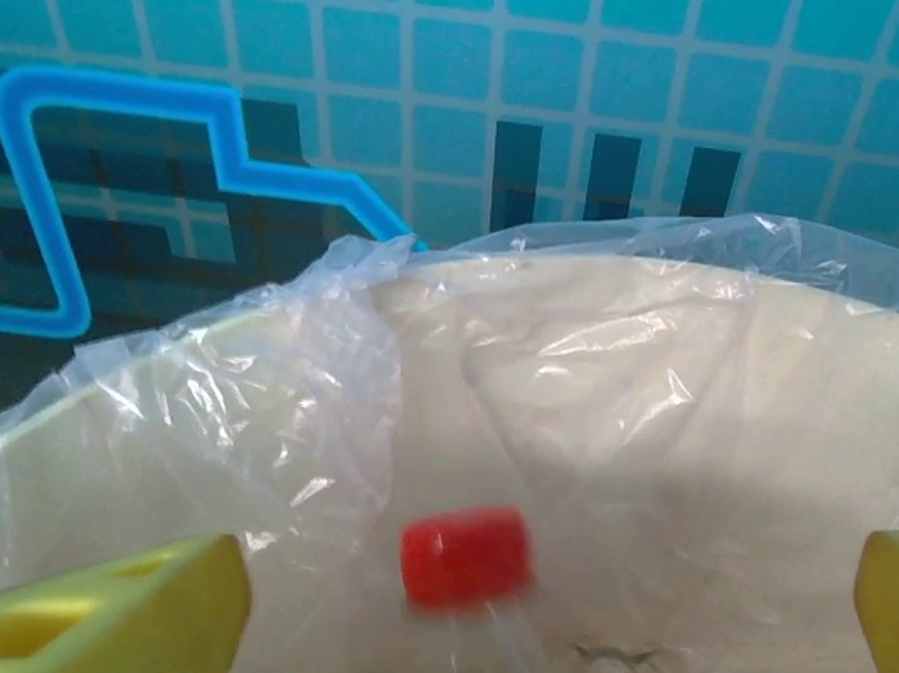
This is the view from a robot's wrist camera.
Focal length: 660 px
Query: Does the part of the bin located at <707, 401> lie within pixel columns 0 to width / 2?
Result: no
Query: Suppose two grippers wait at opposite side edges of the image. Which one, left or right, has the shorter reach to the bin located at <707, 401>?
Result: right
